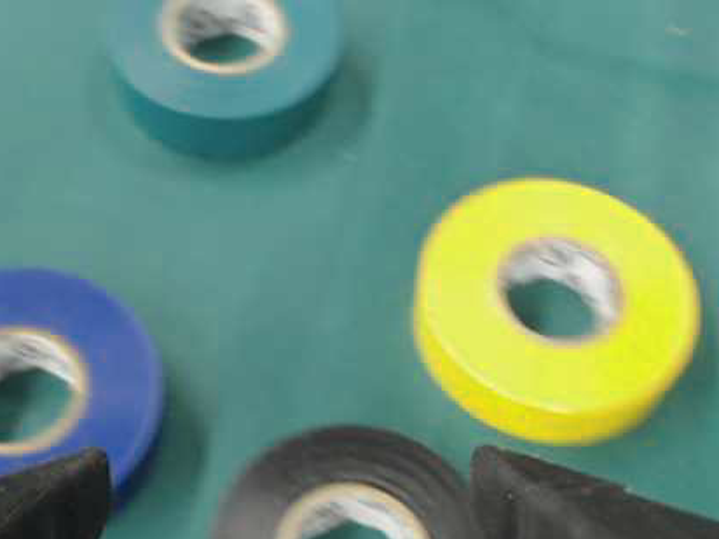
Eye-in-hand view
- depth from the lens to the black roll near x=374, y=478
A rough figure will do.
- 28 centimetres.
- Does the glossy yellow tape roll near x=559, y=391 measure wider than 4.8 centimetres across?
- Yes.
